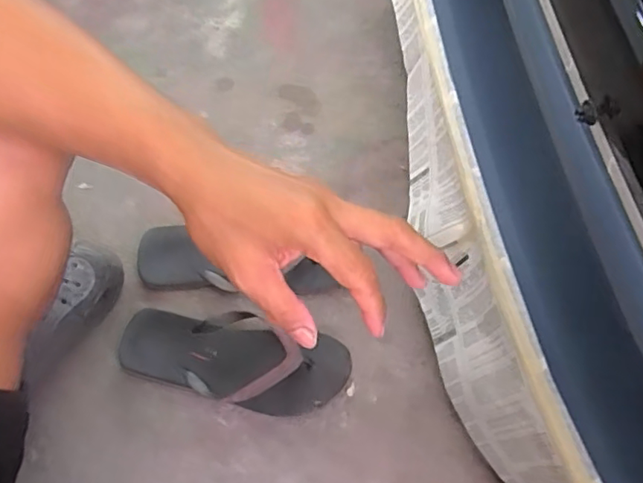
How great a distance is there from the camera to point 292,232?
0.307 metres

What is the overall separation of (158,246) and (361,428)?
1.097ft

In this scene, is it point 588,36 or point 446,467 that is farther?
point 446,467

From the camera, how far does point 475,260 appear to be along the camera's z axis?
569 mm

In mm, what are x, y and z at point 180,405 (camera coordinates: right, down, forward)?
(-165, 192, 656)

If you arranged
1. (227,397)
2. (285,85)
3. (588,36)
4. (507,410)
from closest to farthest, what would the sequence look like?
(588,36)
(507,410)
(227,397)
(285,85)

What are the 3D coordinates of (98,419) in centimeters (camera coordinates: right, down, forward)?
(-26.1, 20.8, 65.3)

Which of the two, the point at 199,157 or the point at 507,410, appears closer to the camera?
the point at 199,157

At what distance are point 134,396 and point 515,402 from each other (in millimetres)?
428

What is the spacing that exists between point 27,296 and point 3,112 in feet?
0.460

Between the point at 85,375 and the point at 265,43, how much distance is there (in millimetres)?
531

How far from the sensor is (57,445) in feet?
2.111

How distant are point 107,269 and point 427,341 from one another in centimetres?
39.0

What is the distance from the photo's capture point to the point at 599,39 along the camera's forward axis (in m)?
0.358

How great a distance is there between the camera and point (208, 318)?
68.3 cm

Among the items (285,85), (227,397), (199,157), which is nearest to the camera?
(199,157)

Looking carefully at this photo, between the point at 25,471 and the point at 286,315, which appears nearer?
the point at 286,315

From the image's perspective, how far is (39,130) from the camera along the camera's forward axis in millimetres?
340

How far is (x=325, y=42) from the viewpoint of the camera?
2.798 ft

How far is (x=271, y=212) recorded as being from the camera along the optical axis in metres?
0.310

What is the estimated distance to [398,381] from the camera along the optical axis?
0.661m

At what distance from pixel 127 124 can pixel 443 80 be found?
1.225 ft

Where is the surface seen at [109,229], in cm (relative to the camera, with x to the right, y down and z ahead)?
(-27.7, -1.5, 72.8)
